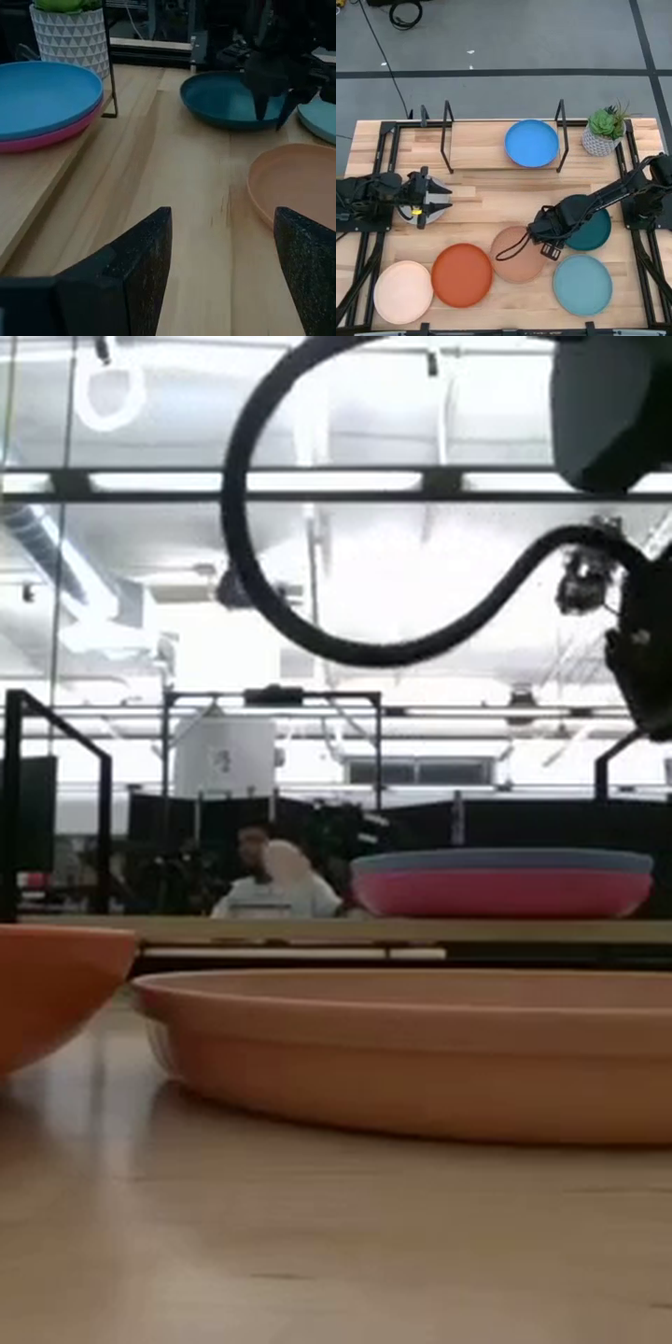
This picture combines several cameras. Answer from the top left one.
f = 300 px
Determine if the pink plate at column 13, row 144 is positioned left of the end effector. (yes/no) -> Yes
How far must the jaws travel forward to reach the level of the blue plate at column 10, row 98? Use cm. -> Around 31 centimeters
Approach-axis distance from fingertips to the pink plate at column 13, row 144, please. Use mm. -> Around 202 millimeters
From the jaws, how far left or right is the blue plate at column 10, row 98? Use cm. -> 27 centimeters to the left
